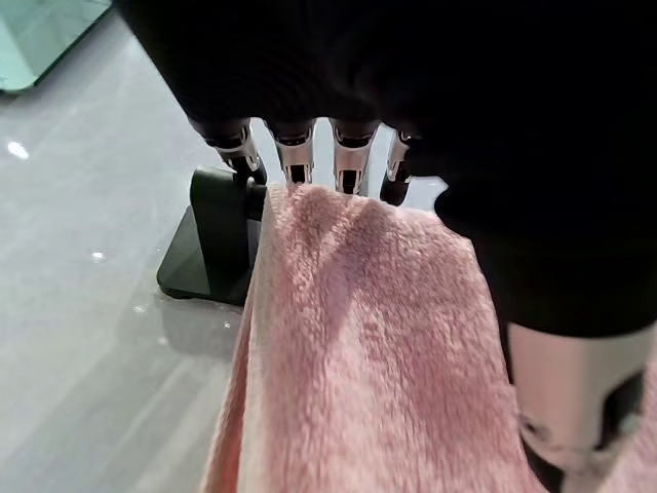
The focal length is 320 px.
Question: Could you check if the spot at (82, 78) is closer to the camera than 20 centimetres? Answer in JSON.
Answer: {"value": false}

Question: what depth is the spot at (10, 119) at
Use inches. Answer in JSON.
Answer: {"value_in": 8.5}

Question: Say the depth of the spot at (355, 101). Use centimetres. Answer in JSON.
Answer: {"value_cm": 7.7}

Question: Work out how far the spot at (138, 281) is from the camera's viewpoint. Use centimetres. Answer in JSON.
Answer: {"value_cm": 18.2}

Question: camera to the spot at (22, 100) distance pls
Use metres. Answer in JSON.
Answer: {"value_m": 0.226}

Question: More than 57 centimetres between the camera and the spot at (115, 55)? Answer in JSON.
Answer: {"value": false}

